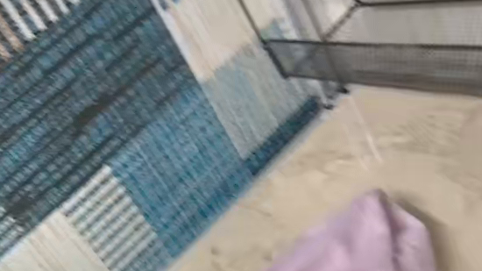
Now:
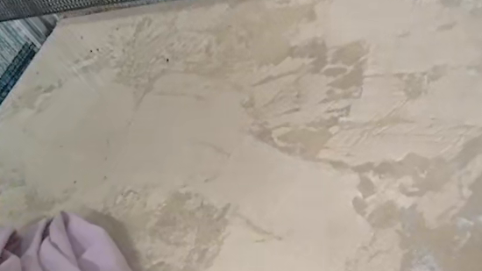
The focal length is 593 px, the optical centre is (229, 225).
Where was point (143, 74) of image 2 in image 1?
[478, 175]
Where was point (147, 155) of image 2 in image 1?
out of view
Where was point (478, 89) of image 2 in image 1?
out of view
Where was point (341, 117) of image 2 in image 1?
out of view
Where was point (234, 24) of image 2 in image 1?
out of view
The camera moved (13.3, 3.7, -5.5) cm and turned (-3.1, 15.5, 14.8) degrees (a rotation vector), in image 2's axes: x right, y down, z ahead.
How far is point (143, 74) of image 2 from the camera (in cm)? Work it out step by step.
In image 1: (478, 175)
Lens distortion: small, but non-square pixels can throw off triangulation
Depth ~ 57.6 cm
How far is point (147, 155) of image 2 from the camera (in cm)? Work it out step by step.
In image 1: out of view, so can't triangulate
Depth ~ 49.9 cm
